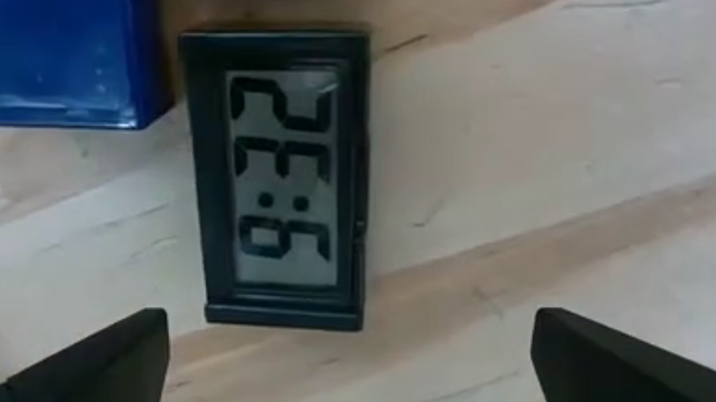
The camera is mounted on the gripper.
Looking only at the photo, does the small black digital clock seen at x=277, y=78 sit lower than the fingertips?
no
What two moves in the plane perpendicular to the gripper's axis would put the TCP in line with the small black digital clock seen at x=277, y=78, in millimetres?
left 14 mm, up 43 mm
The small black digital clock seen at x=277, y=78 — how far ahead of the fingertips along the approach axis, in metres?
0.017 m
